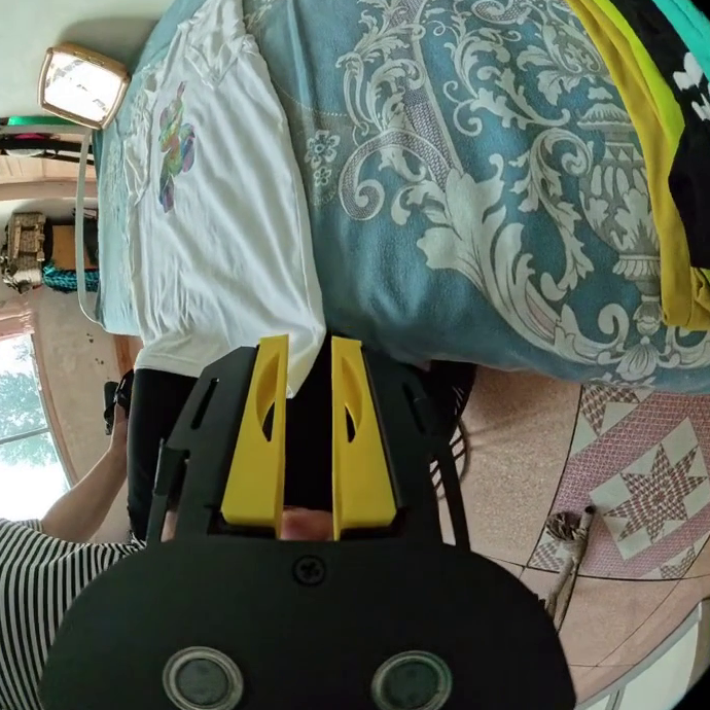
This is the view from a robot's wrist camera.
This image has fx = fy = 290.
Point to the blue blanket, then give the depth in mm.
<450, 155>, 171mm
